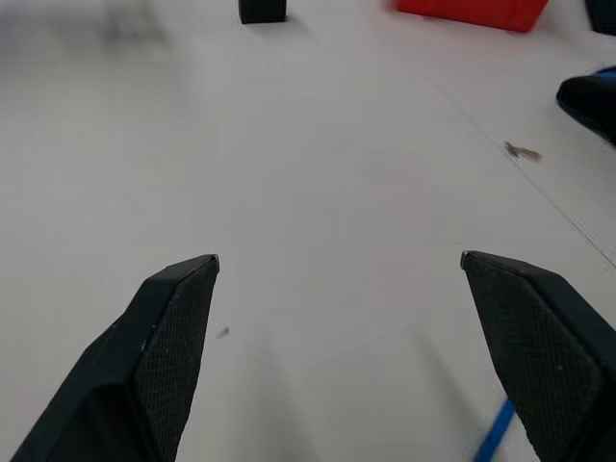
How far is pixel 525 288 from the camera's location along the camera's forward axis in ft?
0.245

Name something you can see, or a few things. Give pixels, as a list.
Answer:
- cable [496, 436]

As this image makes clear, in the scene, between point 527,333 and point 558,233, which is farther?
point 558,233

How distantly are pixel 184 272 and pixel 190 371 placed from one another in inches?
0.81

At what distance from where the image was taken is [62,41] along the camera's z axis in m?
0.327

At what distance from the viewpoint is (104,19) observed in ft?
1.167

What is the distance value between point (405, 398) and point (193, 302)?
0.117 metres

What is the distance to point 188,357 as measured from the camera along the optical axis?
7.8 cm

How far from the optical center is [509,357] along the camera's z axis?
3.15 inches

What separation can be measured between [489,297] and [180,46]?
0.347 meters

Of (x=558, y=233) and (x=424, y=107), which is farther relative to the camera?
(x=424, y=107)

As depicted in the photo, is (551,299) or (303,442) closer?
(551,299)

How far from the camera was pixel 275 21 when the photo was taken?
38.7cm

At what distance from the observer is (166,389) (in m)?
0.067

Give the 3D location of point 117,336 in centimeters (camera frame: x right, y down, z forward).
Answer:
(-3.1, 1.8, 6.3)

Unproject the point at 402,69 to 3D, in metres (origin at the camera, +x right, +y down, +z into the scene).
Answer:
(0.094, -0.153, 0.359)

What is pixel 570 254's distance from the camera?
23.7 cm

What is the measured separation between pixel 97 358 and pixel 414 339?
5.72 inches
